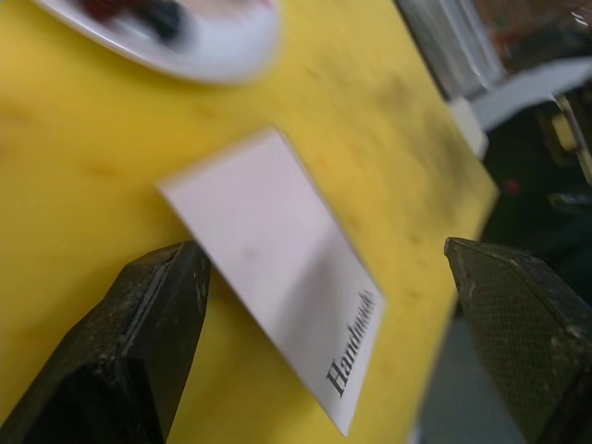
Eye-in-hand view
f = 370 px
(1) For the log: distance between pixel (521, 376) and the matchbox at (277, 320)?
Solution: 54 millimeters
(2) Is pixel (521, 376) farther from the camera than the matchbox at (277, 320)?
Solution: no
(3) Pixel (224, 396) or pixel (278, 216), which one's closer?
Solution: pixel (224, 396)
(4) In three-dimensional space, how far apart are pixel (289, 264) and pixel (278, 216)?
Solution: 15 millimeters
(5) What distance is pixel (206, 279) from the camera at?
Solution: 92 millimeters
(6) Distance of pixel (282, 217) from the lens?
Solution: 113 millimeters
